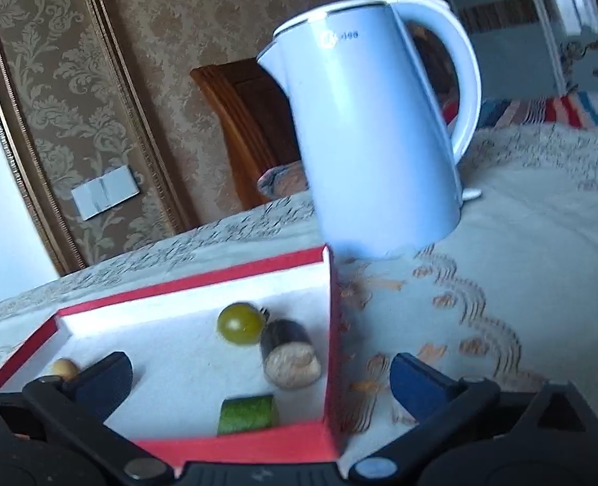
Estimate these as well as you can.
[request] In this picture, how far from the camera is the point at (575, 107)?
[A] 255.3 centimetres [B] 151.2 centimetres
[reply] [B] 151.2 centimetres
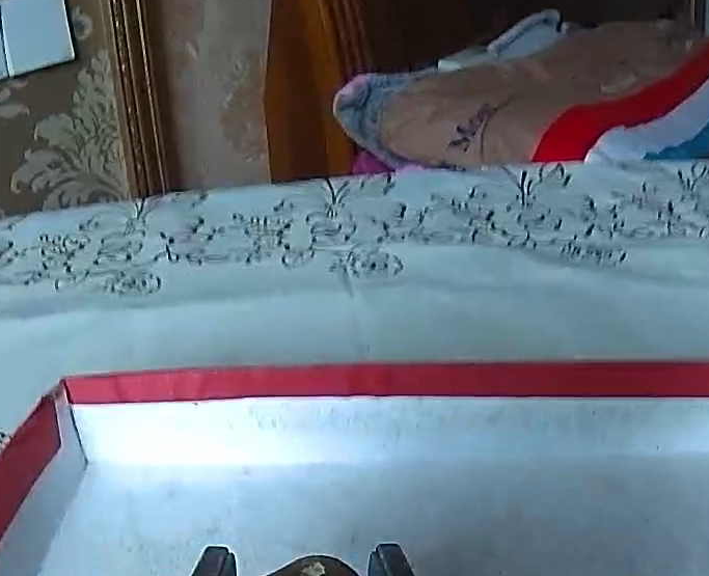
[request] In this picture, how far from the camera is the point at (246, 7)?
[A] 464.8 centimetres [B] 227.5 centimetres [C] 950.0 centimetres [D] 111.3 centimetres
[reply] [D] 111.3 centimetres
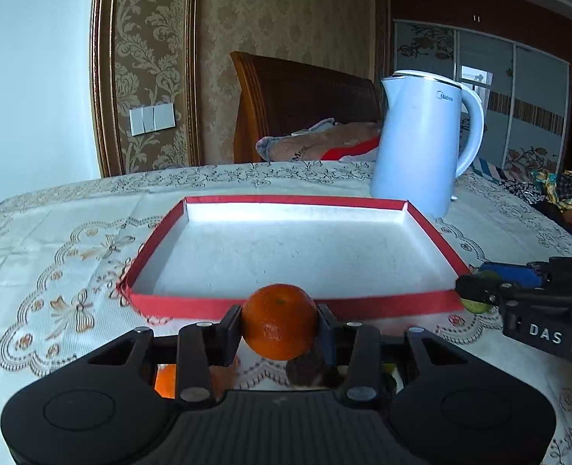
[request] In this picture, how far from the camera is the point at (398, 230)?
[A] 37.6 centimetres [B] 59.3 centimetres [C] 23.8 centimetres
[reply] [A] 37.6 centimetres
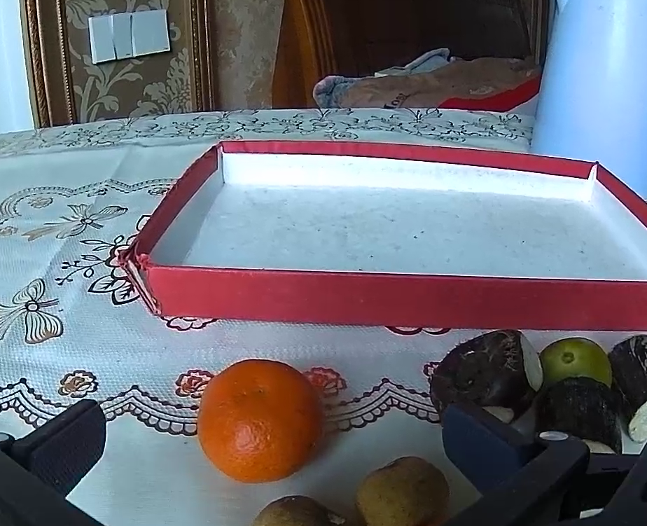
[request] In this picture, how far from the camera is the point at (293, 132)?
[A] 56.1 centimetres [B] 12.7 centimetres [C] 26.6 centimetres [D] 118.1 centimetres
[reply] [A] 56.1 centimetres
